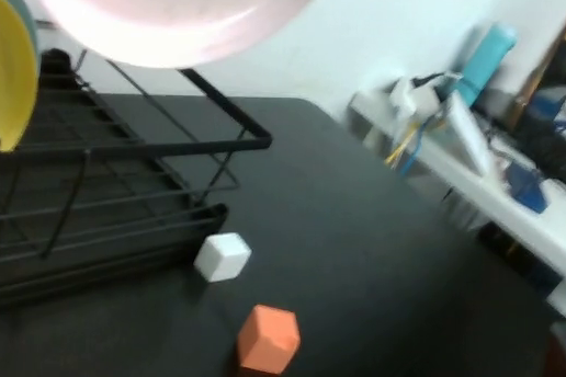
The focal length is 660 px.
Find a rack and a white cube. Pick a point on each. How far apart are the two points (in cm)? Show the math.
Rack: pixel (91, 205), depth ~ 55.9 cm
White cube: pixel (221, 261), depth ~ 60.2 cm
Offset in the image plane ~ 11.3 cm
Depth offset = 60.2 - 55.9 = 4.3 cm
Straight-line distance = sqrt(offset in the image plane**2 + depth offset**2) = sqrt(11.3**2 + 4.3**2) = 12.1 cm
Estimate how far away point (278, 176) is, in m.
0.864
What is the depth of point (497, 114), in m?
1.810
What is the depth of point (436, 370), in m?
0.667
